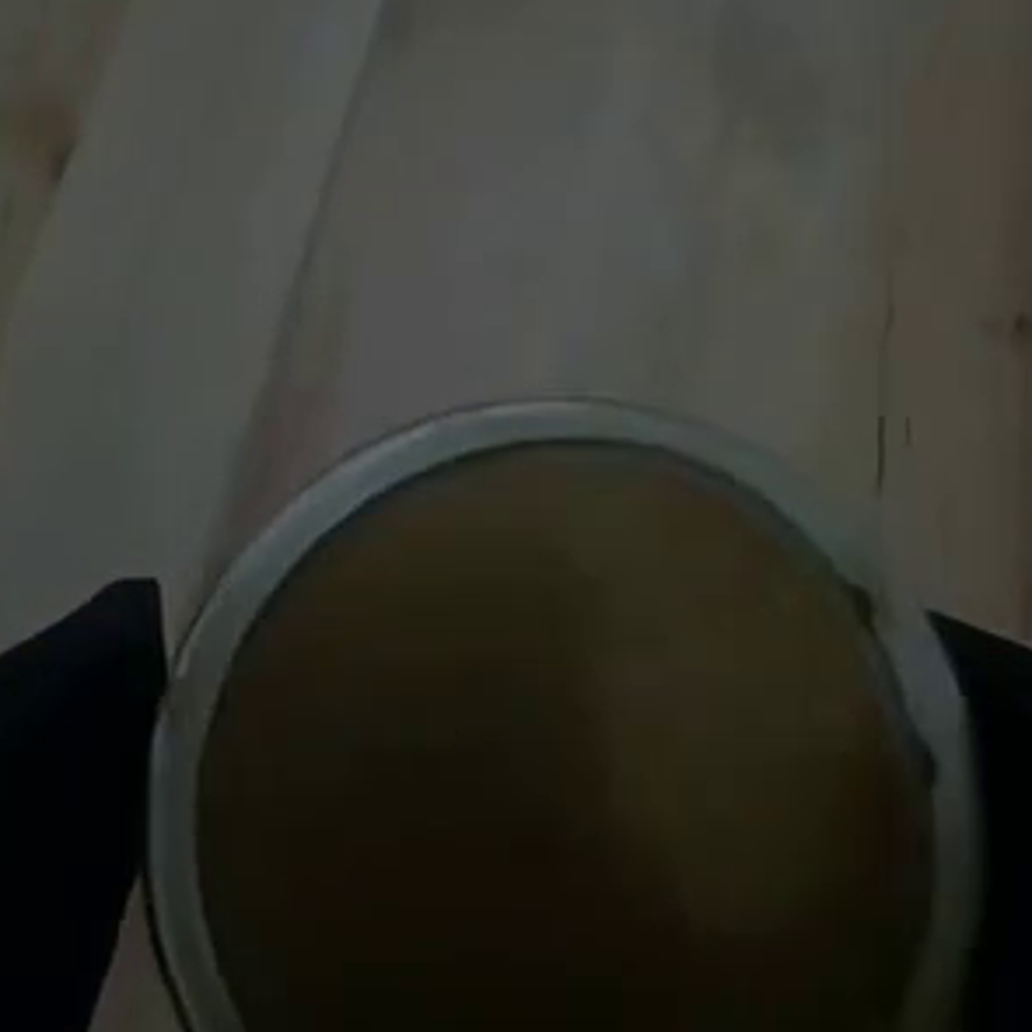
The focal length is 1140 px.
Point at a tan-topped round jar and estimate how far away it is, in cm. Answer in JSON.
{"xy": [557, 746], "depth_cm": 8.1}
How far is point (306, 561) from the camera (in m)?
0.083
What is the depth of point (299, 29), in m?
0.212
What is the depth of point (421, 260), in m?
0.202
